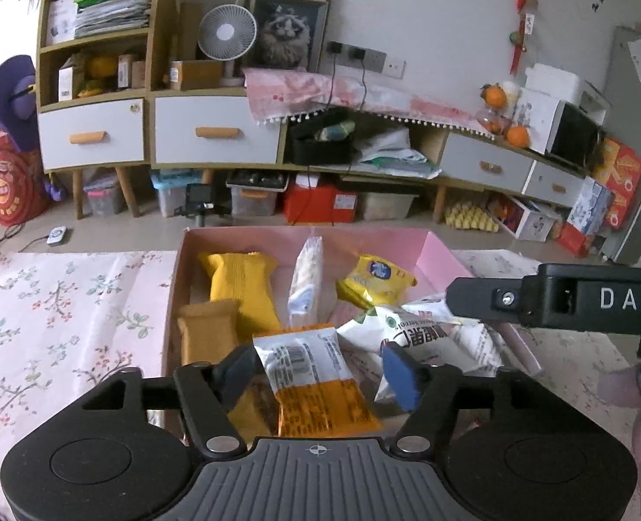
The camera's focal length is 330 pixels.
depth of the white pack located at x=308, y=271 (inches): 9.6
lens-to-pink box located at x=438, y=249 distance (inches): 12.5
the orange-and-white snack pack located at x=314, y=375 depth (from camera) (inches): 6.2
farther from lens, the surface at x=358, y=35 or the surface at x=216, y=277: surface at x=358, y=35
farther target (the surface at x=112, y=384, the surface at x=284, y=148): surface at x=284, y=148
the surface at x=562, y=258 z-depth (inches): 48.7
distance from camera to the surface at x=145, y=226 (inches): 35.0
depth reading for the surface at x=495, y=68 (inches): 42.6
